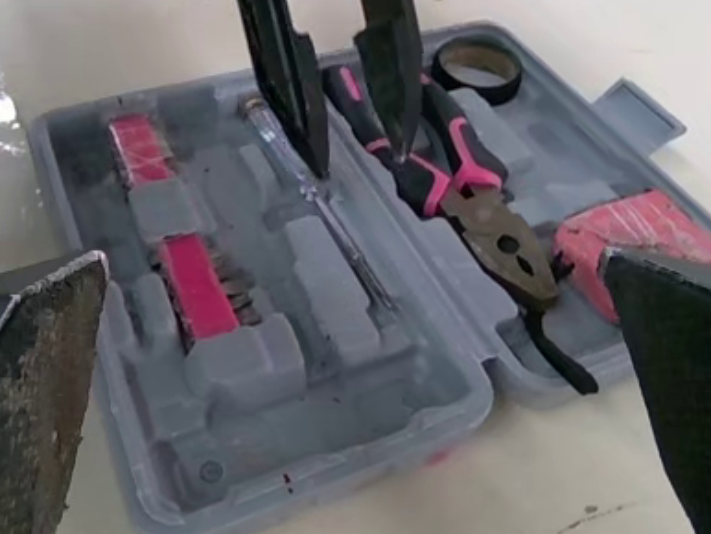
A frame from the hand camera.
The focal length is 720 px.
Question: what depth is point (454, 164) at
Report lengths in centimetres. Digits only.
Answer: 31.5

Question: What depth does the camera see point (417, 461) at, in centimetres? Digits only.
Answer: 23.6

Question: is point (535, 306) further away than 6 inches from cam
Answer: yes

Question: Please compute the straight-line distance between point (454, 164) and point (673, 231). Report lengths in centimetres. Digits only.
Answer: 9.2

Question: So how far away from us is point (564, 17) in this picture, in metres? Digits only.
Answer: 0.433

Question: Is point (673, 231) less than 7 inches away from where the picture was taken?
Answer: no

